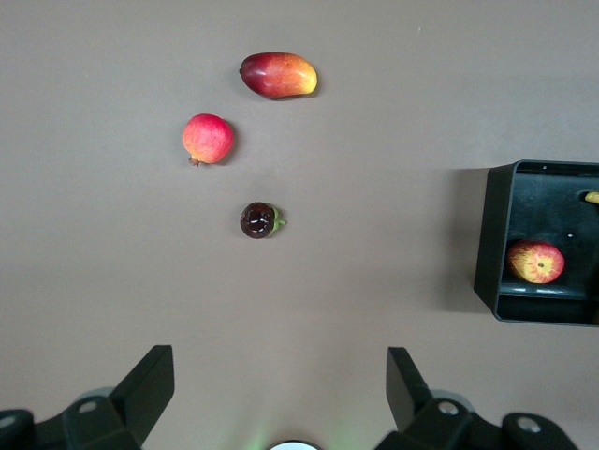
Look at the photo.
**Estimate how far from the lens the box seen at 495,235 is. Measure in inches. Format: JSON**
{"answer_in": 22.1}

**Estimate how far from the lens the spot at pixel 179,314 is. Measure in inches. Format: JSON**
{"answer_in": 26.9}

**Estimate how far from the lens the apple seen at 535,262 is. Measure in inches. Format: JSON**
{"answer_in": 22.2}

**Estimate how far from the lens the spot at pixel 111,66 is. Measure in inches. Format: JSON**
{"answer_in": 24.5}

